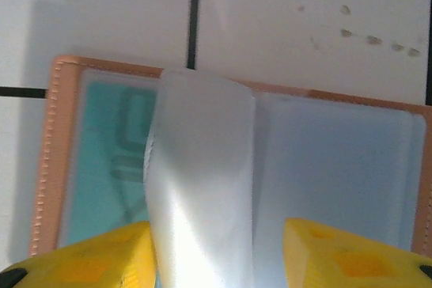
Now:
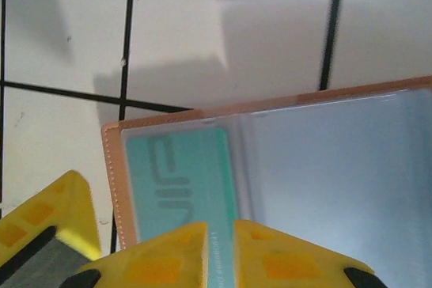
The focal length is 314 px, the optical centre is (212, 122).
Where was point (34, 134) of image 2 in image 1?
out of view
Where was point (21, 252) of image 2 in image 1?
out of view
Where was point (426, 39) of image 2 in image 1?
[276, 10]
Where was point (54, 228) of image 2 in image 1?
out of view
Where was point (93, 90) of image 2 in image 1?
out of view
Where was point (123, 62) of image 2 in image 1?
out of view
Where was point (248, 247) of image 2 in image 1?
on the gripper
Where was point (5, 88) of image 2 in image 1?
out of view
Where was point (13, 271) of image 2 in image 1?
out of view
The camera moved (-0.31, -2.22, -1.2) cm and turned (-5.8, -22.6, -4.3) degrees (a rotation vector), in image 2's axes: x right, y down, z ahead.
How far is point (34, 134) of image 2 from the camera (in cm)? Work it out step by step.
Same point in image 1: out of view, so can't triangulate
Depth by eye ≈ 19.7 cm
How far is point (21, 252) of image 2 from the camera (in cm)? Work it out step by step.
Same point in image 1: out of view, so can't triangulate
Depth by eye ≈ 10.7 cm
